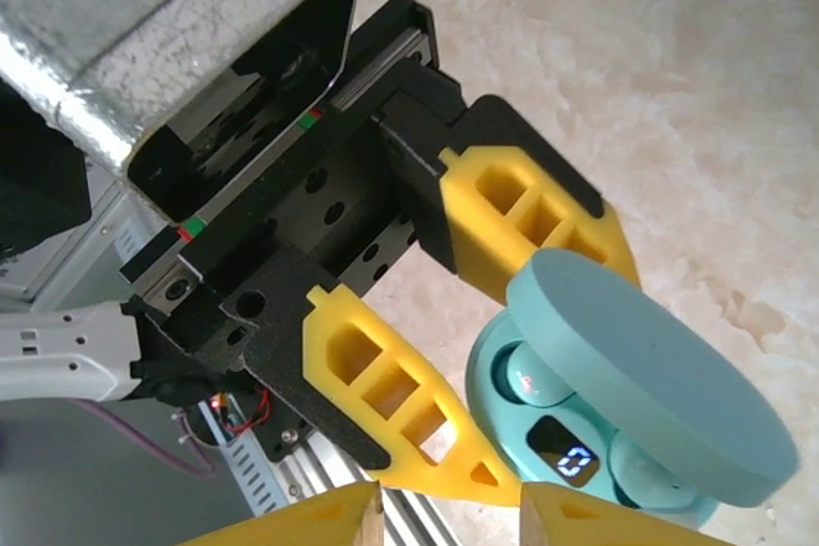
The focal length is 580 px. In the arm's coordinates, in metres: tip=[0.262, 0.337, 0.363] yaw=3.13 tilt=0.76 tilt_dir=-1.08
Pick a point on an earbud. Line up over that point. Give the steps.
Earbud: at (534, 384)
Where the gripper would land: (512, 486)
Error right in the picture ≈ 0.007 m
Error up in the picture ≈ 0.021 m
Picture right, in the arm's axes = (cos(yaw), sin(yaw)) = (cos(3.13), sin(3.13)) = (-1.000, 0.012)
Picture up, in the arm's axes = (-sin(yaw), cos(yaw)) = (-0.012, -1.000)
Move = error right × picture right + error up × picture up = 0.007 × (-1.000, 0.012) + 0.021 × (-0.012, -1.000) = (-0.007, -0.021) m
Target = tip + move = (0.262, 0.337) + (-0.007, -0.021) = (0.255, 0.316) m
Distance to move = √((-0.007)² + (-0.021)²) = 0.022 m
Already lined up (within 0.02 m)? 0.022 ≥ 0.02, so no
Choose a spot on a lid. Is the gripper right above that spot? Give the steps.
Lid: at (651, 376)
Where the gripper would land: (512, 486)
Error right in the picture ≈ 0.032 m
Error up in the picture ≈ 0.021 m
Picture right, in the arm's axes = (cos(yaw), sin(yaw)) = (cos(3.13), sin(3.13)) = (-1.000, 0.012)
Picture up, in the arm's axes = (-sin(yaw), cos(yaw)) = (-0.012, -1.000)
Move = error right × picture right + error up × picture up = 0.032 × (-1.000, 0.012) + 0.021 × (-0.012, -1.000) = (-0.032, -0.021) m
Target = tip + move = (0.262, 0.337) + (-0.032, -0.021) = (0.230, 0.316) m
Distance to move = √((-0.032)² + (-0.021)²) = 0.038 m
Lined up (within 0.02 m)? 0.038 ≥ 0.02, so no
